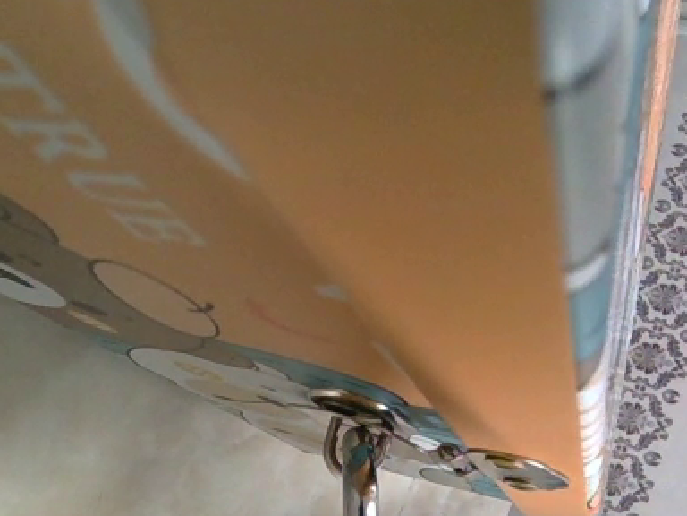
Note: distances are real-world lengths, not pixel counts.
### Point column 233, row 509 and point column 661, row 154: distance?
About 63.7 cm.

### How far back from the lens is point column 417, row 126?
About 4.0 cm.

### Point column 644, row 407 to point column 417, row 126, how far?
About 68.2 cm.

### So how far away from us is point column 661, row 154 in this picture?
About 69.5 cm.

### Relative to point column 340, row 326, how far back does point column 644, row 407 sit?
About 57.9 cm.

